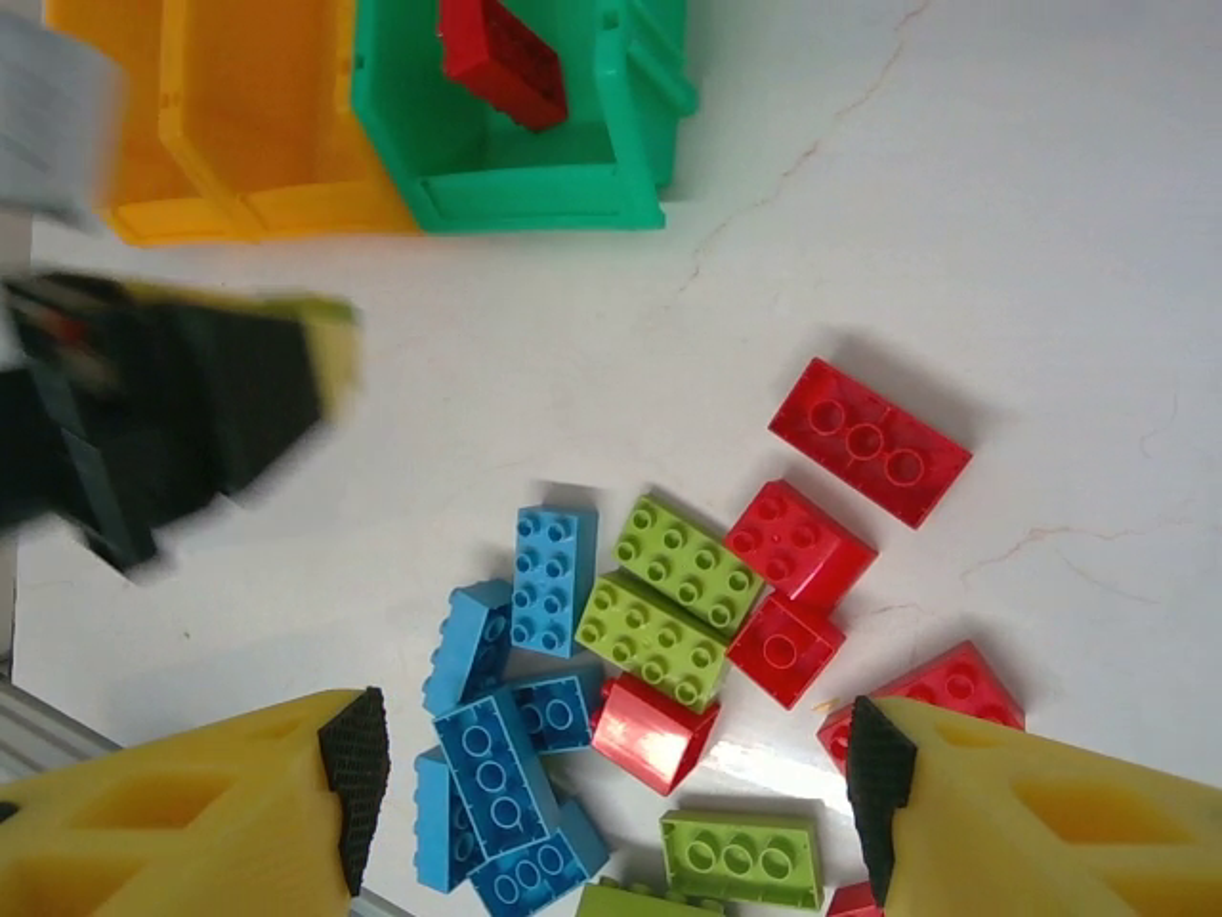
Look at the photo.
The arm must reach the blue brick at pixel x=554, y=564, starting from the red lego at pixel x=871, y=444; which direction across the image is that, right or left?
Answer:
Left
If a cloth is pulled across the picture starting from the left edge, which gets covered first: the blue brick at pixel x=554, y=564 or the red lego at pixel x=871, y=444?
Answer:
The blue brick
